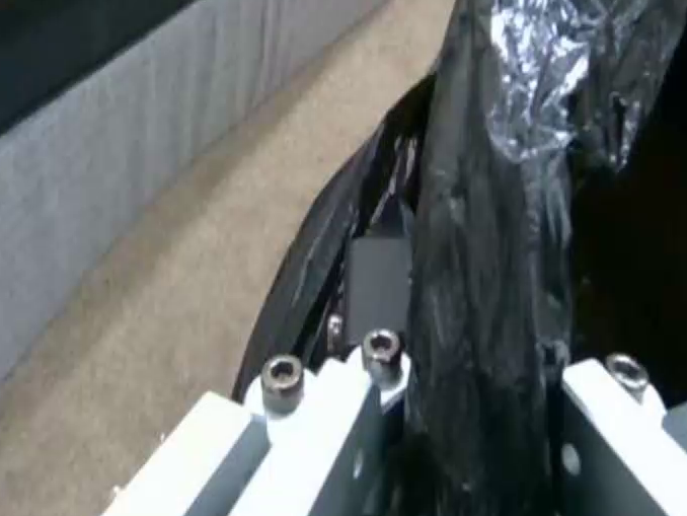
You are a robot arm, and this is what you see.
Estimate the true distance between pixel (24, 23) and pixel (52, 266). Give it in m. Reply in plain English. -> 0.174 m or so.
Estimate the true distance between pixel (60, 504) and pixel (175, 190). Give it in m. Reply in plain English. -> 0.288 m or so.
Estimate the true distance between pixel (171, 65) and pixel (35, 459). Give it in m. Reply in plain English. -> 0.298 m or so.
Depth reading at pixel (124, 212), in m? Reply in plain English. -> 0.533 m, roughly.
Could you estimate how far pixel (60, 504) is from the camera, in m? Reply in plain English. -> Estimated at 0.418 m.
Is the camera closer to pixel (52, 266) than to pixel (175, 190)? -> Yes
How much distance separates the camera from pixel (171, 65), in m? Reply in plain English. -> It's 0.509 m away.
